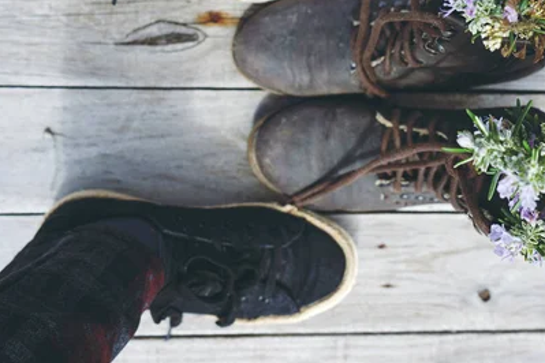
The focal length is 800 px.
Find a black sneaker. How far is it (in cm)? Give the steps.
Pixel: (231, 257)
Endpoints: (45, 219), (351, 281)
Size in the image = √((351 − 45)² + (281 − 219)²) = 312 px
True size ≈ 31.8 cm
Distance = focal length × true size / size in the image = 800 × 31.8 / 312 = 81.5 cm
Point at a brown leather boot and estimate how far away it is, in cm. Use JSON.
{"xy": [379, 32], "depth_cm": 73.7}
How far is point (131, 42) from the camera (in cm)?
84.0
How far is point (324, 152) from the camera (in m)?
0.820
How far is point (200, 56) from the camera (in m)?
0.846
